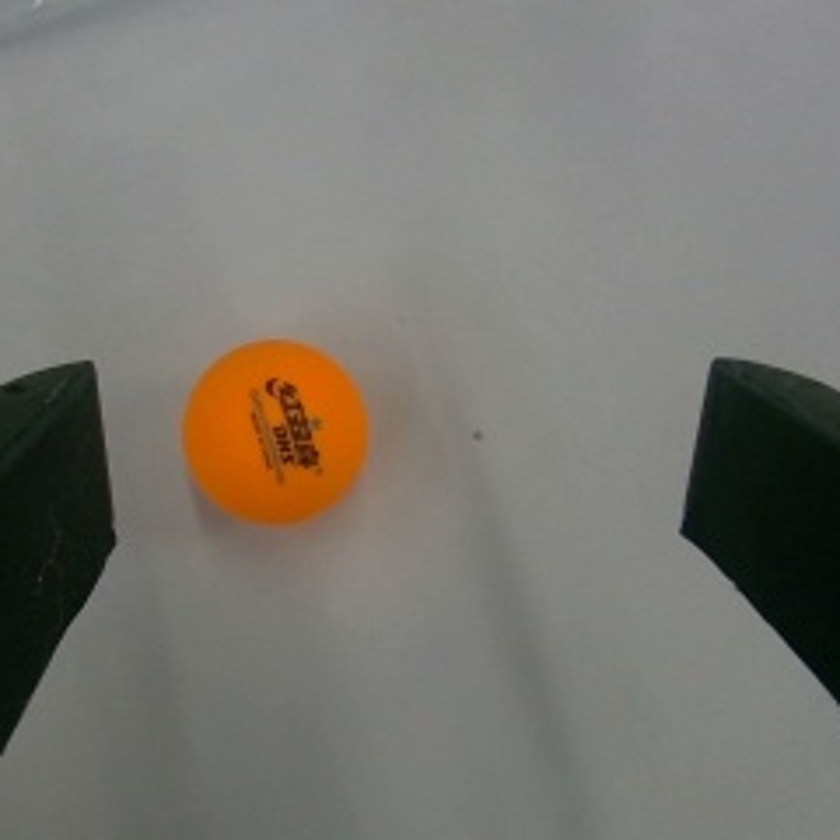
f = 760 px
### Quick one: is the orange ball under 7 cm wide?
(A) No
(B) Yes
(B) Yes

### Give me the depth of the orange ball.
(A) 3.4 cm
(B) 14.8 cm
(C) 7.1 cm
(B) 14.8 cm

